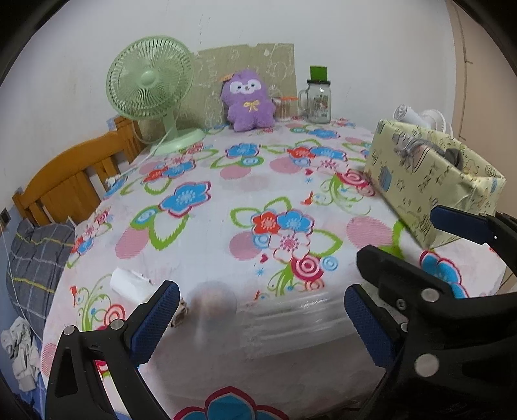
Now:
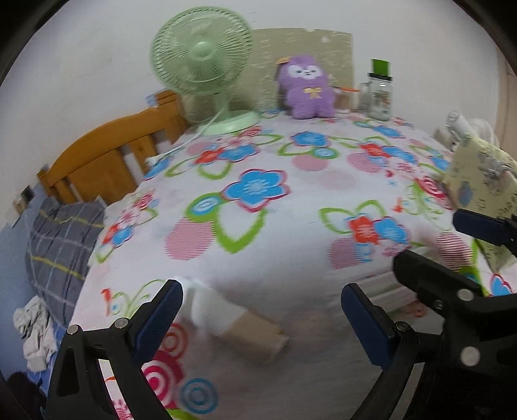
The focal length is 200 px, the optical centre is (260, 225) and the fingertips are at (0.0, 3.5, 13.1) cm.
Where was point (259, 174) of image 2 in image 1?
[190, 187]
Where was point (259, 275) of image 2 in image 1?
[176, 264]
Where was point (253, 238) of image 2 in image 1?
[176, 238]
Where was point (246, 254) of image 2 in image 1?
[169, 250]
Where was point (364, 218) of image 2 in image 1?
[269, 213]
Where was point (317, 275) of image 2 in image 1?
[218, 262]
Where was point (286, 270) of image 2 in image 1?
[195, 259]
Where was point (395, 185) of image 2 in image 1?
[312, 181]
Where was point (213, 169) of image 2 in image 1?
[156, 186]
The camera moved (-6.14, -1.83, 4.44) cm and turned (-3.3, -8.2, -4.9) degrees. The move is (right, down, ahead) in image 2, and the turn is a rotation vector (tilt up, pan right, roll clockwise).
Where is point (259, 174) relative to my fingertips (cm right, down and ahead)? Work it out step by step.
In image 1: (190, 187)
Lens distortion: too large to triangulate
Depth by eye: about 27.0 cm
Right of the camera: about -0.1 cm
Down from the camera: about -7.1 cm
Offset = (right, down, depth) - fingertips = (-0.1, -7.1, 27.0) - (0.0, 3.5, 13.1) = (-0.1, -10.6, 13.9) cm
If I closed now, would that point be between the fingertips? no
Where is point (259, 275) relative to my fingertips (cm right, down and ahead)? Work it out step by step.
In image 1: (176, 264)
Lens distortion: too large to triangulate
Depth by eye: about 16.0 cm
Right of the camera = (x - centre x) * depth / focal length = (259 - 260) * 16.0 / 200 = -0.1 cm
Down from the camera = (y - centre y) * depth / focal length = (275 - 225) * 16.0 / 200 = 4.0 cm
Offset = (right, down, depth) - fingertips = (-0.1, 4.0, 16.0) - (0.0, 3.5, 13.1) = (-0.1, 0.5, 2.9) cm
If I closed now, would that point be between the fingertips? no
